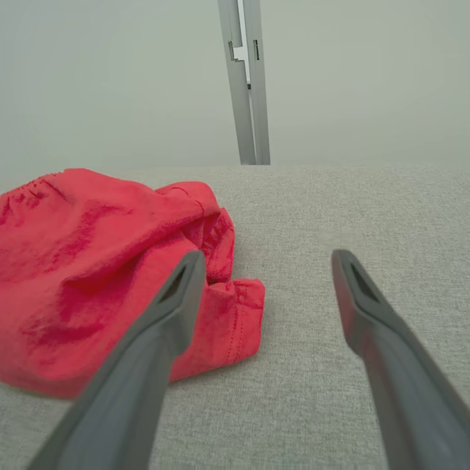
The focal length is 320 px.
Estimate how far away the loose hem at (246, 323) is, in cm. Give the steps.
True size ≈ 4.6 cm
Endpoints: (244, 357), (249, 281)
Size in pixels = √((249 − 244)² + (357 − 281)²) = 76 px
Distance = focal length × true size / size in pixels = 320 × 4.6 / 76 = 19.4 cm
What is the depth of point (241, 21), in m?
0.62
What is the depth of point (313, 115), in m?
0.70
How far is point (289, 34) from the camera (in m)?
0.62
